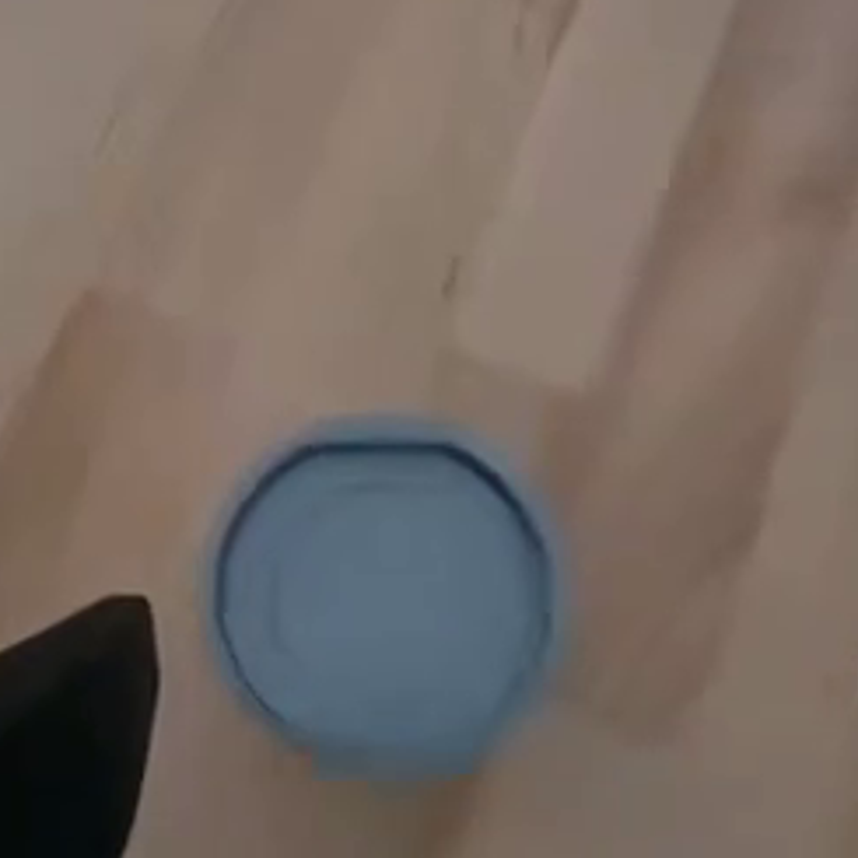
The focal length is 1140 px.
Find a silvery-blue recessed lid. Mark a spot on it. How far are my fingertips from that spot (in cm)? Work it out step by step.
Where the fingertips would meet: at (536, 667), depth ≈ 11.0 cm
Silvery-blue recessed lid: at (379, 558), depth ≈ 21.3 cm
Forward = object depth − fingertip depth = 21.3 − 11.0 = 10.3 cm
Right of the fingertips ≈ -2.0 cm
Down from the fingertips ≈ -0.2 cm
Distance = √(forward² + right² + down²) = √(10.3² + (-2.0)² + (-0.2)²) = 10.5 cm
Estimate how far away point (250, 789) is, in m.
0.275
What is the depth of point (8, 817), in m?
0.075
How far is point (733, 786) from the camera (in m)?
0.288
